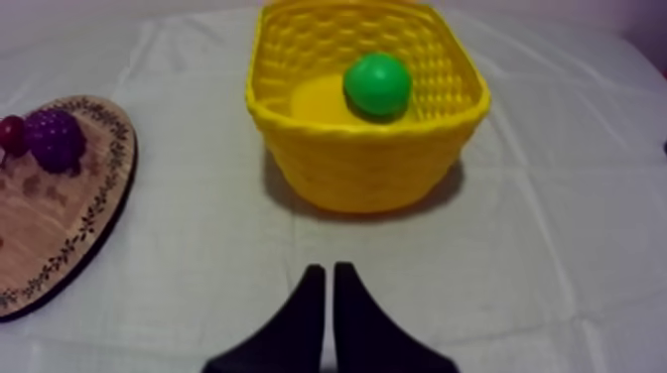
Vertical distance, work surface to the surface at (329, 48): 0.042 metres
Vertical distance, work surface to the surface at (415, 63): 0.043 metres
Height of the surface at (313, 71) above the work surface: 0.016 metres
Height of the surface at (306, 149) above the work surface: 0.084 metres
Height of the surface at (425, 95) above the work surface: 0.032 metres
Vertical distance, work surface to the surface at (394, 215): 0.000 metres
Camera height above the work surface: 0.262 metres
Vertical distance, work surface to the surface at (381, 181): 0.052 metres
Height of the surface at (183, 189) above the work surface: 0.000 metres
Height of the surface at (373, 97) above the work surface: 0.035 metres
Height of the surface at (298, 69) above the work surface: 0.026 metres
